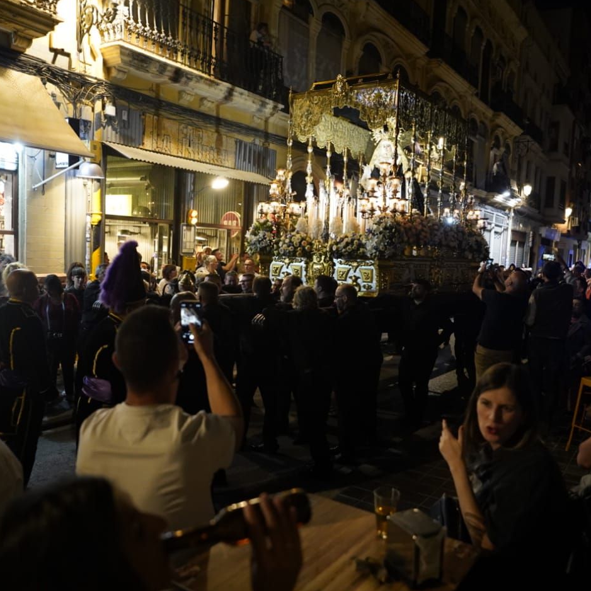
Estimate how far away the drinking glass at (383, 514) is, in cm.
242.2
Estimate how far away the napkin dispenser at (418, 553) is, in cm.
206.4
